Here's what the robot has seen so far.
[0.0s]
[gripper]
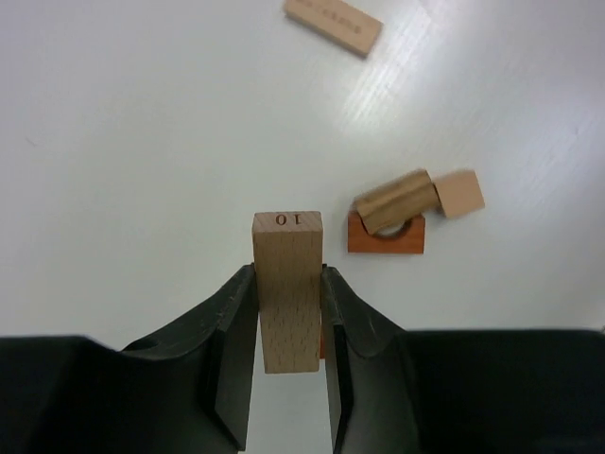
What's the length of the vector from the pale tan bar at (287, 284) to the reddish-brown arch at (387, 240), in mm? 168 millimeters
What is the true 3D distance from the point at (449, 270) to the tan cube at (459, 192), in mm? 75 millimeters
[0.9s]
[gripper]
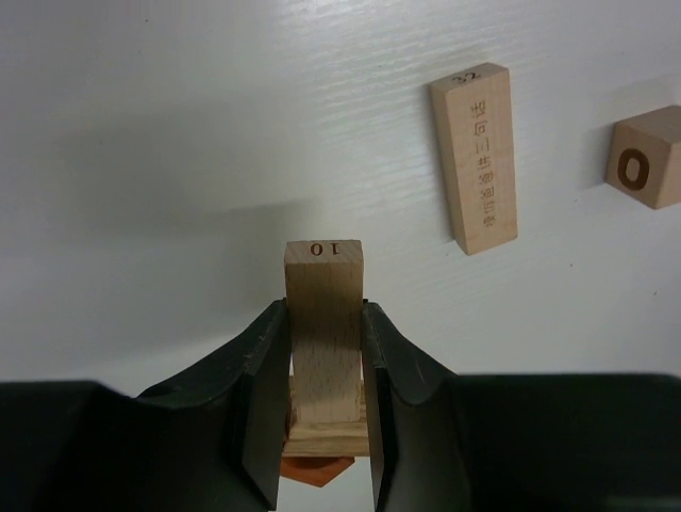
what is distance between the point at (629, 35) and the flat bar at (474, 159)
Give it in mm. 76 millimeters
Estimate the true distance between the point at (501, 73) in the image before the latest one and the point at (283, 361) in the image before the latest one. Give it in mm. 267 millimeters
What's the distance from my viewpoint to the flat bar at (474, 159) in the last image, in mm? 160 millimeters
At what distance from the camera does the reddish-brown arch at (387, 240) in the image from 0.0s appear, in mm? 289 millimeters
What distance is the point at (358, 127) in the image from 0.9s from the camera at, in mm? 157 millimeters
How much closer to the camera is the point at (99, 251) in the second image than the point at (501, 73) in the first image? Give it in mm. 119 millimeters
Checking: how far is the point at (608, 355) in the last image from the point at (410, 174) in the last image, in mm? 211 millimeters
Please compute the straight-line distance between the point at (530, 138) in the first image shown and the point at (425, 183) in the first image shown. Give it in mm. 94 millimeters
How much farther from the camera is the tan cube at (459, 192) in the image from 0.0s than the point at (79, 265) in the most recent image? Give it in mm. 112 millimeters
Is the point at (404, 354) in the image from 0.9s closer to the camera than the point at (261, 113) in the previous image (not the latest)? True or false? true
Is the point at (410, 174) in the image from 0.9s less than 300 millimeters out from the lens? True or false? true
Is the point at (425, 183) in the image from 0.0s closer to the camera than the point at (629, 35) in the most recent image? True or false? false
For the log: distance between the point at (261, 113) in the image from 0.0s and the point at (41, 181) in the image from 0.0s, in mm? 228 millimeters
